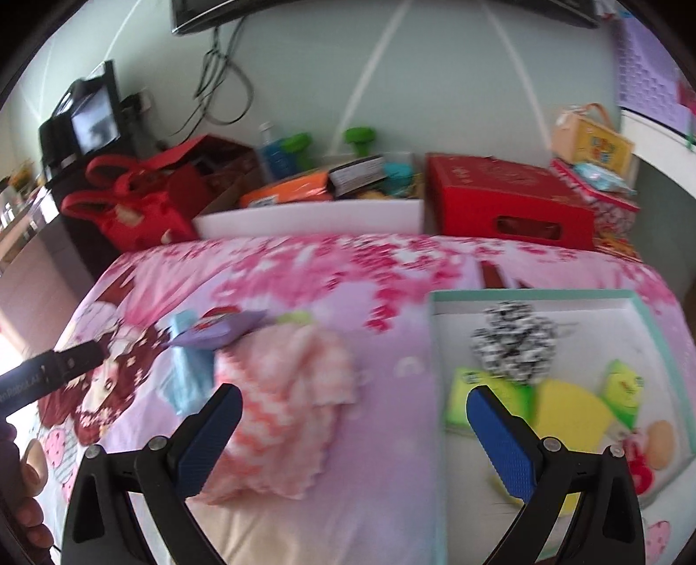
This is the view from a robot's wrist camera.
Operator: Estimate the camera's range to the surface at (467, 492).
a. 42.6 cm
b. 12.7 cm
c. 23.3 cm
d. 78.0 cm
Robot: b. 12.7 cm
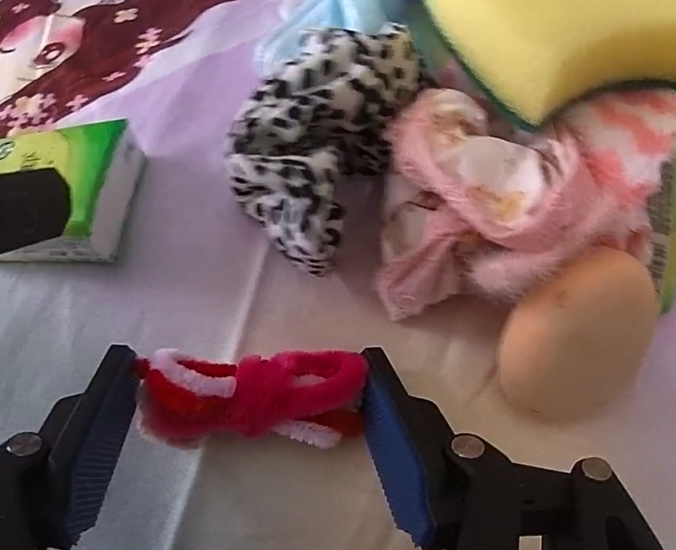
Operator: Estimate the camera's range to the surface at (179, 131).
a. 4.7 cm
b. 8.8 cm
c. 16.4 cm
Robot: c. 16.4 cm
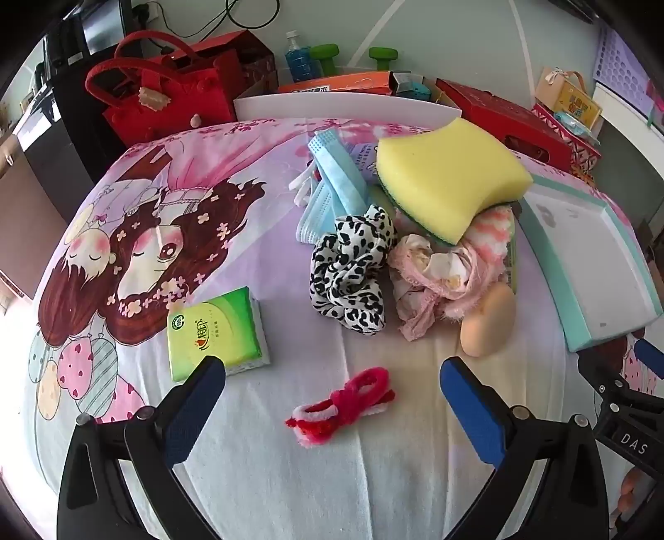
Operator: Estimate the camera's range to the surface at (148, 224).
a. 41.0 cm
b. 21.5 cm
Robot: b. 21.5 cm
